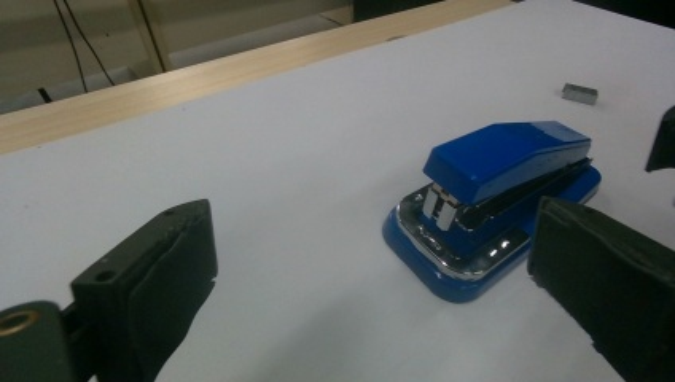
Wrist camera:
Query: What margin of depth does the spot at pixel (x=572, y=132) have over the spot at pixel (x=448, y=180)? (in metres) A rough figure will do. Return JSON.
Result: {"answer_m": 0.05}
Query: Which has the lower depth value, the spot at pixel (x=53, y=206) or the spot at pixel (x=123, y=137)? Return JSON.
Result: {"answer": "spot at pixel (x=53, y=206)"}
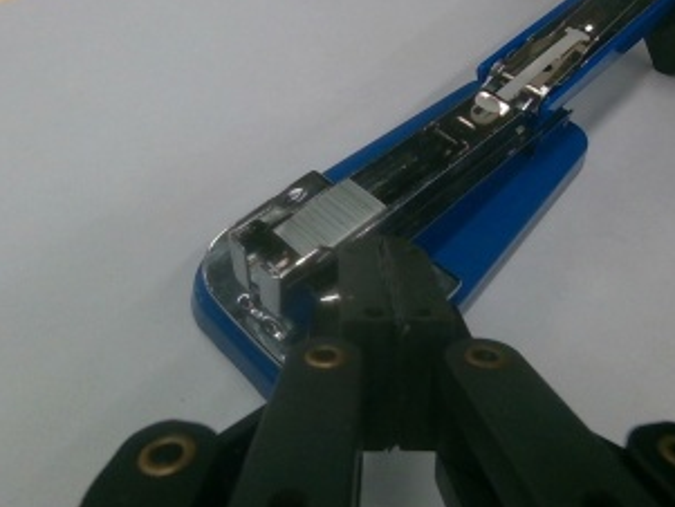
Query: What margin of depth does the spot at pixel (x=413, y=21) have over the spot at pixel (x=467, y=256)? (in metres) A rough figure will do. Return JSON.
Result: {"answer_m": 0.09}
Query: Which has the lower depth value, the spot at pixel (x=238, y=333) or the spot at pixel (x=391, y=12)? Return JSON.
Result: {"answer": "spot at pixel (x=238, y=333)"}
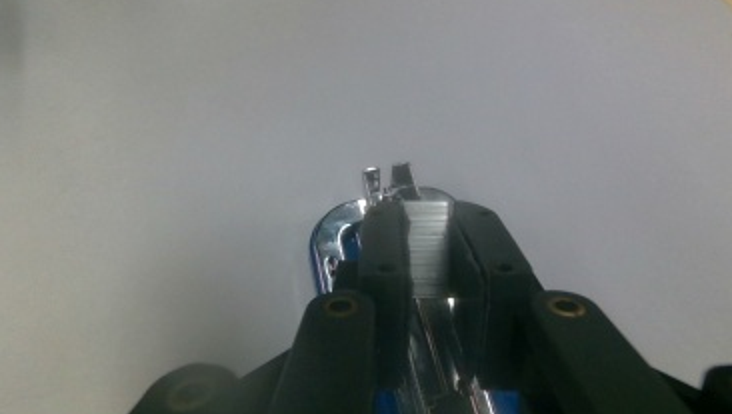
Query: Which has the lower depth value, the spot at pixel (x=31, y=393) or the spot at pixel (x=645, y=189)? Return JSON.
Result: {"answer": "spot at pixel (x=31, y=393)"}
